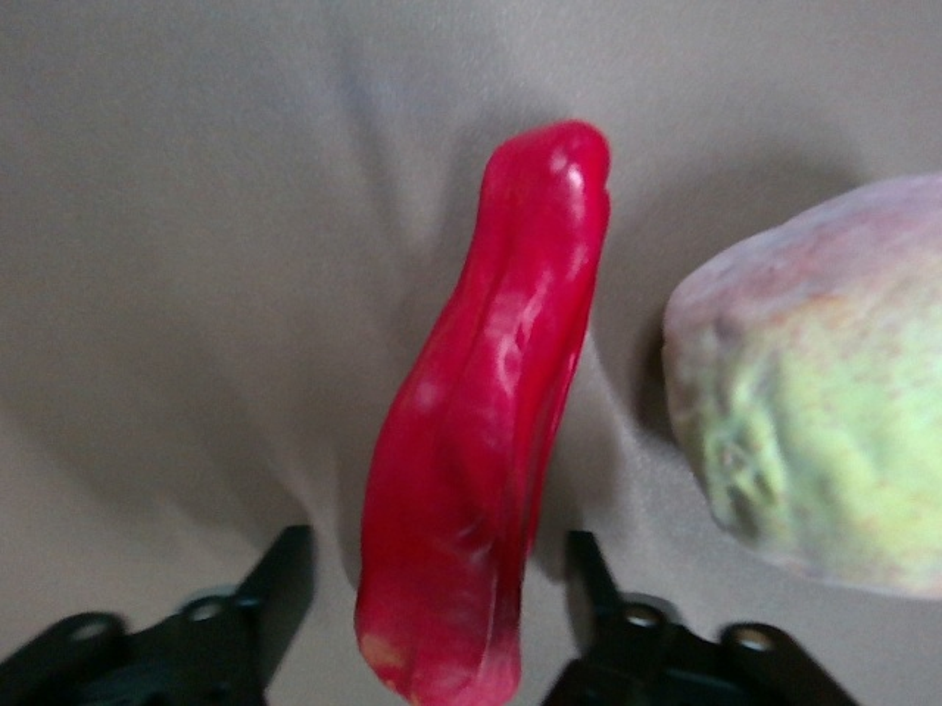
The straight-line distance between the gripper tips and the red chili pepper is 72 mm.
